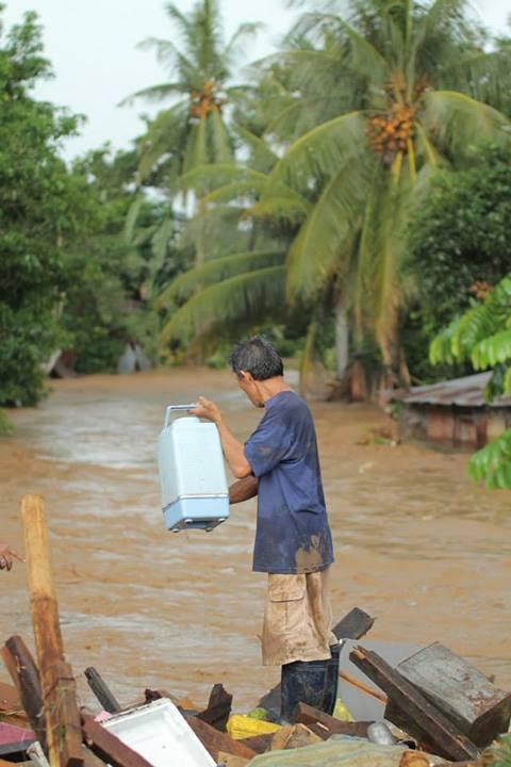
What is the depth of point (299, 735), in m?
8.374
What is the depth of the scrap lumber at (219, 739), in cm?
851.9
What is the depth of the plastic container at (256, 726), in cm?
926.7
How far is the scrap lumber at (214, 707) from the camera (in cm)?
946.3
